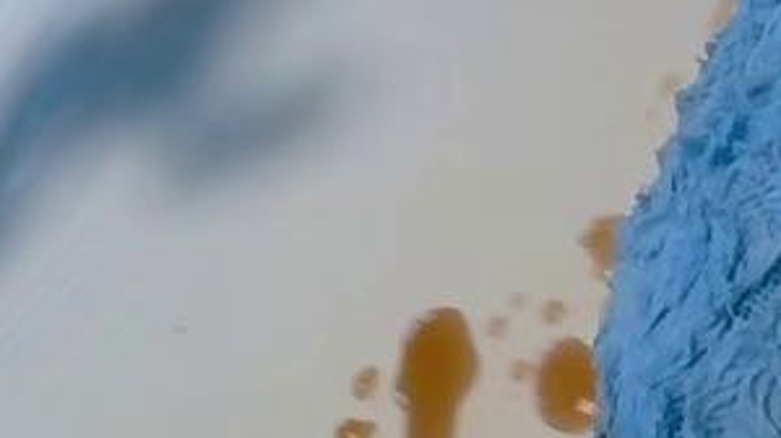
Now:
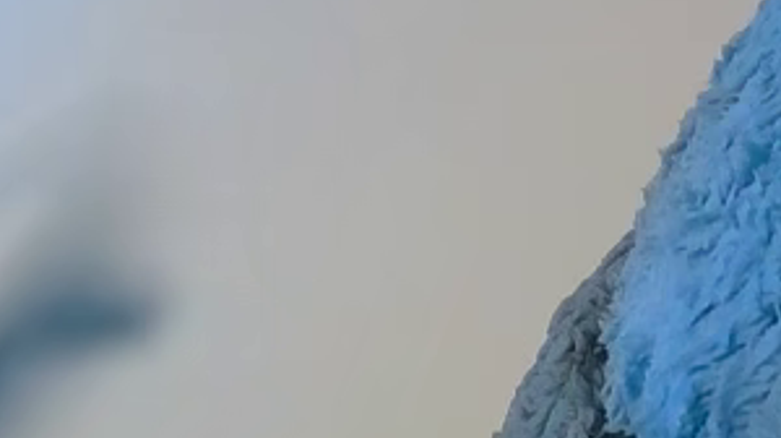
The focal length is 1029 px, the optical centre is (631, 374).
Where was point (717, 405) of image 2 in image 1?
moved
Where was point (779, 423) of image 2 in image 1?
moved
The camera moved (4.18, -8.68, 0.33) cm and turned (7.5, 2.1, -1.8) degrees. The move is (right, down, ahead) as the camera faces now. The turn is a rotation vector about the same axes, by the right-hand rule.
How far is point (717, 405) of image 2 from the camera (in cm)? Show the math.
Same point in image 1: it moved, so can't triangulate
Depth by eye ≈ 8.3 cm
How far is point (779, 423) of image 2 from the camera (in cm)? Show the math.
Same point in image 1: it moved, so can't triangulate
Depth by eye ≈ 8.1 cm
